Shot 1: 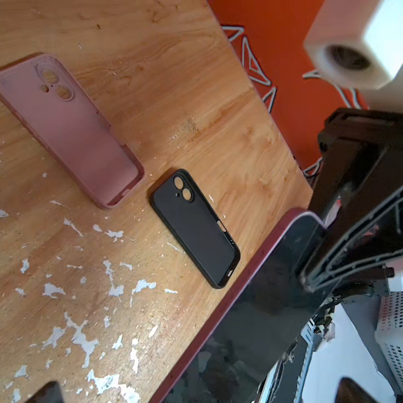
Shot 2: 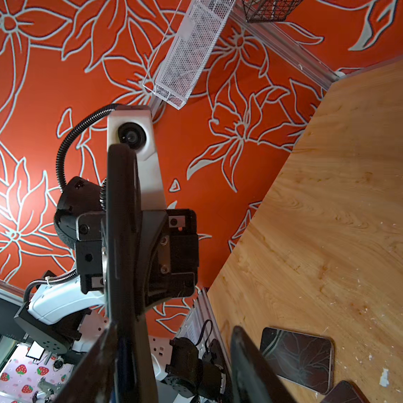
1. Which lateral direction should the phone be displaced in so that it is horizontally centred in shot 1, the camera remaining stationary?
right
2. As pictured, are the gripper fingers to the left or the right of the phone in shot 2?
left
